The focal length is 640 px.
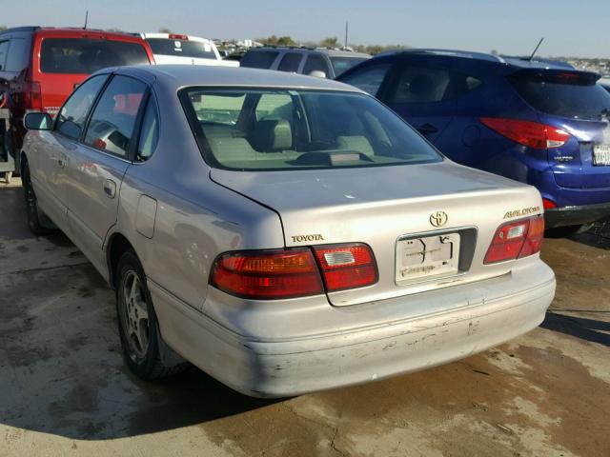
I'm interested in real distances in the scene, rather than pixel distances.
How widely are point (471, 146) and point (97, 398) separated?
11.1ft

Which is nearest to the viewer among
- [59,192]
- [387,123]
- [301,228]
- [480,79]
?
[301,228]

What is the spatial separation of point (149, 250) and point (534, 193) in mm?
1817

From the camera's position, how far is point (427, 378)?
3.40 m

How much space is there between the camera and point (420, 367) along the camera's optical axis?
104 inches

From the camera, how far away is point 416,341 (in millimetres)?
2557

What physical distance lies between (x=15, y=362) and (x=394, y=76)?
4.20 meters

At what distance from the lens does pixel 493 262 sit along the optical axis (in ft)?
9.45

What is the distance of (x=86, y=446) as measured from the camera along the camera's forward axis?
274 cm

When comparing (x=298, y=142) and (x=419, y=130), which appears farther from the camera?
(x=419, y=130)

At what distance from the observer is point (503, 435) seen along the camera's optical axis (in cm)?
294

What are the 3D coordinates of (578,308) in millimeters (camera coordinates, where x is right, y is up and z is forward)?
(1945, -574, 4570)

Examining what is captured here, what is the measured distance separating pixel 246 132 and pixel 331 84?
888 mm

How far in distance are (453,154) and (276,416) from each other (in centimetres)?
299

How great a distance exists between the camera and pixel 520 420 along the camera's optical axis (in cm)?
307

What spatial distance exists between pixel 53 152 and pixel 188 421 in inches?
98.5

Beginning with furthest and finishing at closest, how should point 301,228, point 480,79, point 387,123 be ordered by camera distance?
point 480,79 > point 387,123 > point 301,228

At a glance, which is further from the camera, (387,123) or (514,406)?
(387,123)

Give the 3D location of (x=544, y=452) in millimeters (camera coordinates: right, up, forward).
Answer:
(1054, -987, 2820)

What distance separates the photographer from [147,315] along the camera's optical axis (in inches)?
123

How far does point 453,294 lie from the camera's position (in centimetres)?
271

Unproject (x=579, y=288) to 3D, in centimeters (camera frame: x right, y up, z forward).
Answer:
(215, -47, 504)
